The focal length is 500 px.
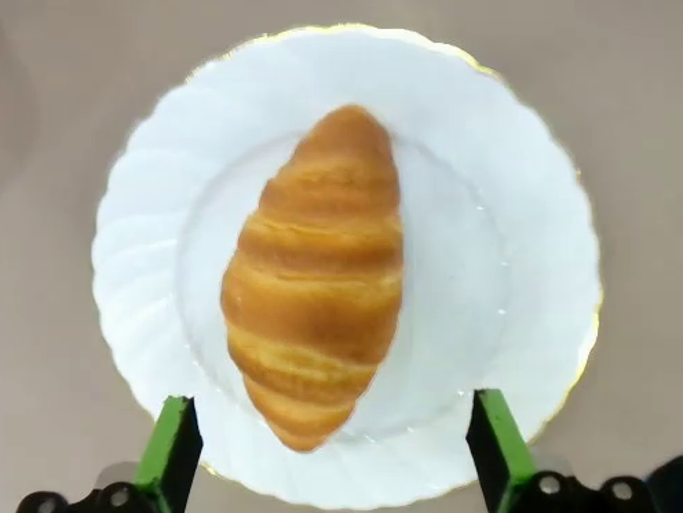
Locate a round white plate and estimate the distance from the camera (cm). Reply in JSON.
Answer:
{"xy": [146, 246], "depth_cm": 20.3}

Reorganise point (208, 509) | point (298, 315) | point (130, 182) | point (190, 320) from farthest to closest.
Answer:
point (208, 509) → point (190, 320) → point (130, 182) → point (298, 315)

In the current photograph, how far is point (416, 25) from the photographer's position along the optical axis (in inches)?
7.01

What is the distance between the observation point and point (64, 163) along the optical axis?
0.672 ft

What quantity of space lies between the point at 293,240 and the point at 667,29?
0.600ft

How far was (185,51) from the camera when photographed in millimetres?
187

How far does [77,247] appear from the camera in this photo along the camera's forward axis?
21.7 cm

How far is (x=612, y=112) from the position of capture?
7.13 inches

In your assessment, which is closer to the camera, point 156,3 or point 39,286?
point 156,3

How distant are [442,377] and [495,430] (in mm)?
104

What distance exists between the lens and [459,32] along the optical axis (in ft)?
0.58

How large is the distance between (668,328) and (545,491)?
0.559ft

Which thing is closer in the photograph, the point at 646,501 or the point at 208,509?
the point at 646,501

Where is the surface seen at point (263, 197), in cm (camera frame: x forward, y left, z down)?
(17.9, 2.8, -2.1)

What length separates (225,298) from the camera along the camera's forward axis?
179 millimetres

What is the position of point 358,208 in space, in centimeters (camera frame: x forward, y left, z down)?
(16.7, -0.6, -1.6)

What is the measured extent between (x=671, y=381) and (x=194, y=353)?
244 millimetres

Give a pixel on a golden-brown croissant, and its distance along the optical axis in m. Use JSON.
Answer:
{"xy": [314, 273], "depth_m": 0.165}

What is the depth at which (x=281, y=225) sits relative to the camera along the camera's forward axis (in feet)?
0.56
